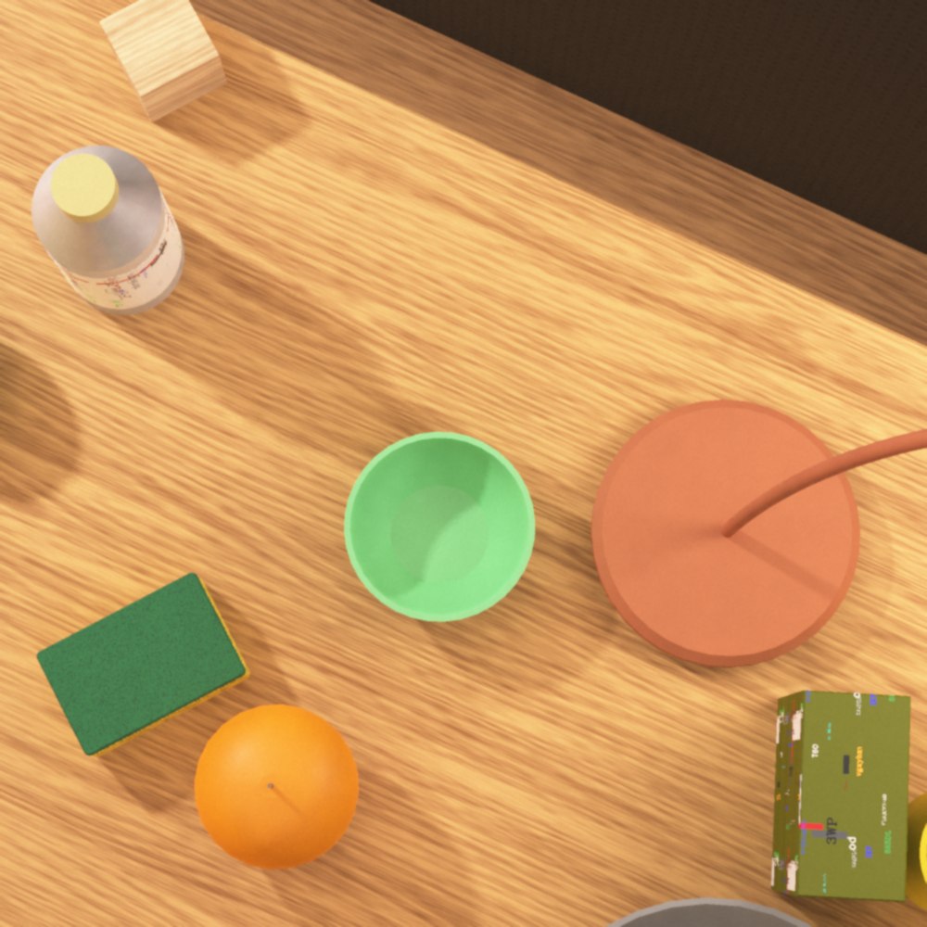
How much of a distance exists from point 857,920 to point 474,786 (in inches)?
8.07

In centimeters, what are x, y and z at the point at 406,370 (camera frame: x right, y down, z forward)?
(-3.0, -4.9, 119.9)

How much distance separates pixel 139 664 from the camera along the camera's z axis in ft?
3.750

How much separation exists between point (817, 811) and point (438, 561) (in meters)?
0.235

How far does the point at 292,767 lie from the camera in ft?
3.595

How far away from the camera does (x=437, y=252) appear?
120.8cm

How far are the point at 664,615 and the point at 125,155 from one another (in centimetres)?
35.3

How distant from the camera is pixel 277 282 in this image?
1.205m

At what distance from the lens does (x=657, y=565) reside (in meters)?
1.166

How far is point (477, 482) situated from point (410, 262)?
124 mm

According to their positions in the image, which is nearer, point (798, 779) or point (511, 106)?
point (798, 779)

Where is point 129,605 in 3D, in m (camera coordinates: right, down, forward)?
(-0.168, 0.071, 1.148)

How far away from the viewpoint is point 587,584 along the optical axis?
1.183 metres

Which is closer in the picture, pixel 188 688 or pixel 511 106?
pixel 188 688

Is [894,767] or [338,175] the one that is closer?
[894,767]

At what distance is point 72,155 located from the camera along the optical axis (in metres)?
1.107

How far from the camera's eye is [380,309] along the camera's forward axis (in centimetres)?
120.3

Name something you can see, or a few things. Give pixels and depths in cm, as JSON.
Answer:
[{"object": "bowl", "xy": [439, 526], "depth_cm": 118.3}, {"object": "bottle", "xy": [108, 229], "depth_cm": 108.8}]
